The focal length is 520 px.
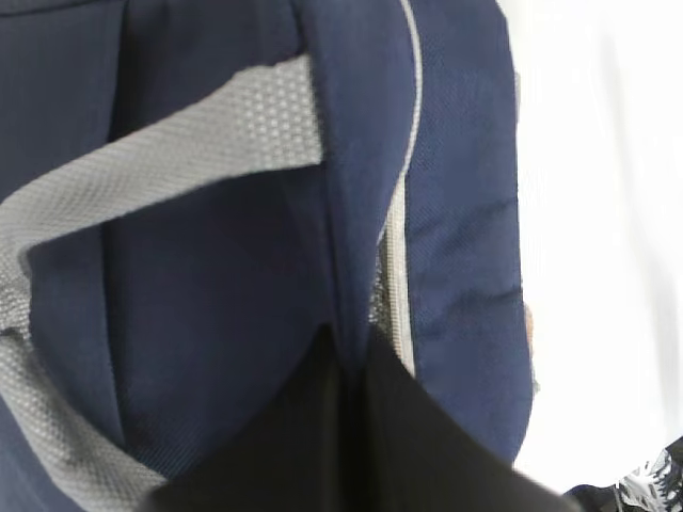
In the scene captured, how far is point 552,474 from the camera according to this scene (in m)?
0.468

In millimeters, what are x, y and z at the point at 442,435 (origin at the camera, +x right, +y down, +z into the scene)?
(14, 28, 74)

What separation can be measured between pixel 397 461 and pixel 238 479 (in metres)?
0.020

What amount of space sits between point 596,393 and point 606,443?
0.182 feet

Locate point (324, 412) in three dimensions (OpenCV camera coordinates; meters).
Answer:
(-0.003, 0.027, 0.080)

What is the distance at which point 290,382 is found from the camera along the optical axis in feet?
0.294

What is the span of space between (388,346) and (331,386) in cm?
2.1

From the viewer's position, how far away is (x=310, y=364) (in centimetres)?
9.6

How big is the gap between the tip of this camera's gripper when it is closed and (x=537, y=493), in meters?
0.065

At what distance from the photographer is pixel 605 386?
1.627ft

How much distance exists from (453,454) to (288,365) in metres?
0.066

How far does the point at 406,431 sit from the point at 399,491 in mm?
16

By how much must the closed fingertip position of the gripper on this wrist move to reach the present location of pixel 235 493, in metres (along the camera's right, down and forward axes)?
(-0.014, -0.004, -0.064)

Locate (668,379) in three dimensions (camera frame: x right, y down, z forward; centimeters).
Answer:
(33.4, 14.4, 54.3)

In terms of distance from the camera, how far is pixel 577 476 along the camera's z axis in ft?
1.595

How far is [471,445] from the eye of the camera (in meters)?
0.072

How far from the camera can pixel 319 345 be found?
10.5 centimetres

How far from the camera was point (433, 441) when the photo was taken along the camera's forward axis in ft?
0.238

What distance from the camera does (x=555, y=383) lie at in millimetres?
463

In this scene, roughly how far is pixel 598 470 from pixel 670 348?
0.481 ft
